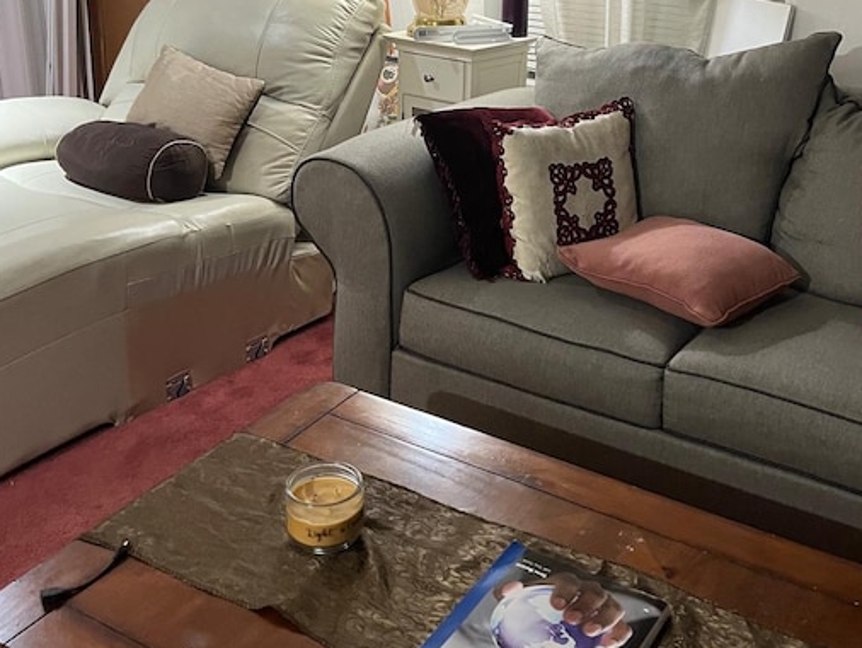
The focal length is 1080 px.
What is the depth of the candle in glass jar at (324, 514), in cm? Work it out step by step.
Edges: (322, 463), (322, 554)
True size ≈ 12.8 cm
Size in the image = 554 - 463 = 91 px
Distance = focal length · true size / size in the image = 1080 · 12.8 / 91 = 151.9 cm
